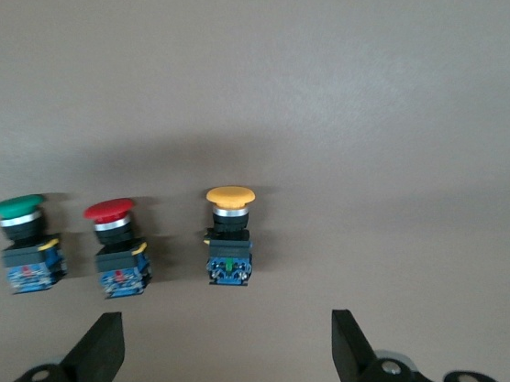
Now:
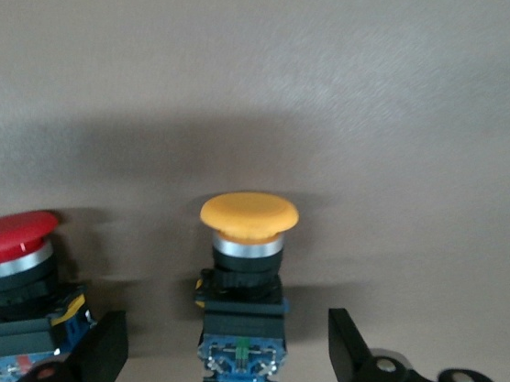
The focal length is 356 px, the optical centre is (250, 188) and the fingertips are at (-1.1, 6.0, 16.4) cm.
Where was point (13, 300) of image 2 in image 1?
[114, 241]
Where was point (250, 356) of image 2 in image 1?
[233, 269]
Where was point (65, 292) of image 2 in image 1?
[136, 241]
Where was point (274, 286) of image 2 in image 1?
[244, 231]
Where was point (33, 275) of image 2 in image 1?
[122, 230]
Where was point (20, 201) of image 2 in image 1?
[110, 193]
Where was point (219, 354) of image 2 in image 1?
[217, 268]
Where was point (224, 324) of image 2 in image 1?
[219, 251]
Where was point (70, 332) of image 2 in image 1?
[139, 261]
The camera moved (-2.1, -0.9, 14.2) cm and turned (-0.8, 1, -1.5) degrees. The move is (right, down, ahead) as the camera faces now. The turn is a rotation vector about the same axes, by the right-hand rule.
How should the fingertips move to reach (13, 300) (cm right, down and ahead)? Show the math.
Match in image 1: (114, 241)
Lens distortion: small
With the camera's turn undone = (114, 241) rotated by (0.8, -1, 1.5) degrees = (106, 233)
Disparity in x = 106 - 13 = 93 px
Pixels from centre = 106 - 250 = -144 px
Depth = (focal length · move right - pixels from centre · move ahead) / disparity = (356 · (-2.1) - (-144) · 14.2) / 93 = (-747.6 - (-2044.8)) / 93 = 1297.2 / 93 = 13.9 cm
Right of the camera = (x - centre x) · depth / focal length = (13 - 250) · 13.9 / 356 = -9.3 cm
Down from the camera = (y - centre y) · depth / focal length = (300 - 188) · 13.9 / 356 = 4.4 cm
From the fingertips = (right, down, depth) - fingertips = (-9.3, 4.4, 13.9) - (-1.1, 6.0, 16.4) = (-8.2, -1.6, -2.5) cm
Between the fingers? no
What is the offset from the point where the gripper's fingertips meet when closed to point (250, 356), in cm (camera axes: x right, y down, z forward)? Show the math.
Match in image 1: (233, 269)
Lens distortion: small
With the camera's turn undone = (233, 269) rotated by (0.8, -1, 1.5) degrees = (225, 263)
Disparity in y = 263 - 356 = -93 px
Pixels from centre = 263 - 188 = 75 px
Depth = (focal length · move down - pixels from centre · move ahead) / disparity = (356 · (-0.9) - 75 · 14.2) / (-93) = (-320.4 - 1065) / (-93) = -1385.4 / (-93) = 14.9 cm
Right of the camera = (x - centre x) · depth / focal length = (250 - 250) · 14.9 / 356 = 0.0 cm
Down from the camera = (y - centre y) · depth / focal length = (356 - 188) · 14.9 / 356 = 7.0 cm
From the fingertips = (right, down, depth) - fingertips = (0.0, 7.0, 14.9) - (-1.1, 6.0, 16.4) = (1.1, 1.0, -1.5) cm
Between the fingers? yes
